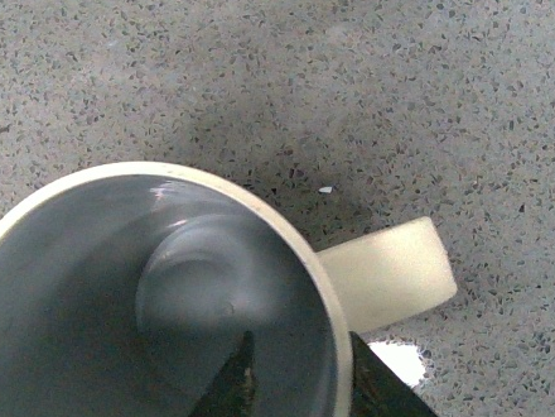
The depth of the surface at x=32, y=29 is one hundred ninety-nine millimetres.
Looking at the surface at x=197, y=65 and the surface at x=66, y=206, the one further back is the surface at x=197, y=65.
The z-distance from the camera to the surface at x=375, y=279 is one hundred eighteen millimetres.
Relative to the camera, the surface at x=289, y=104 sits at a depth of one hundred ninety-four millimetres.
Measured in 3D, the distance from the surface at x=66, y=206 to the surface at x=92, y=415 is fifty-five millimetres.
